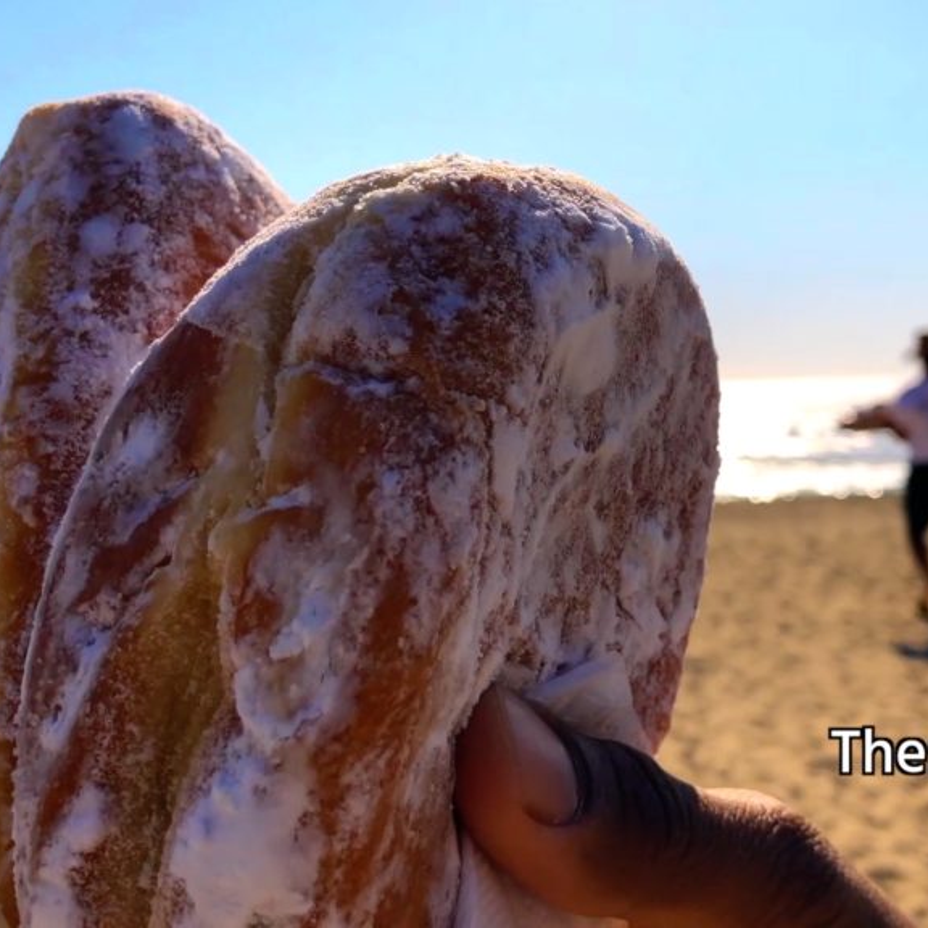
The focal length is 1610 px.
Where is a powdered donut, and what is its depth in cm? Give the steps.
Location: (358, 546)
Opposite edges: (55, 923), (622, 203)
Apparent span = √((622 - 55)² + (923 - 203)²) = 916 px
True span ≈ 12.5 cm
Distance from the camera = focal length × true span / apparent span = 1610 × 12.5 / 916 = 22.0 cm
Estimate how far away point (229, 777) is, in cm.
20.9
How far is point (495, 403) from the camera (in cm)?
22.3
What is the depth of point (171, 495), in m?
0.221
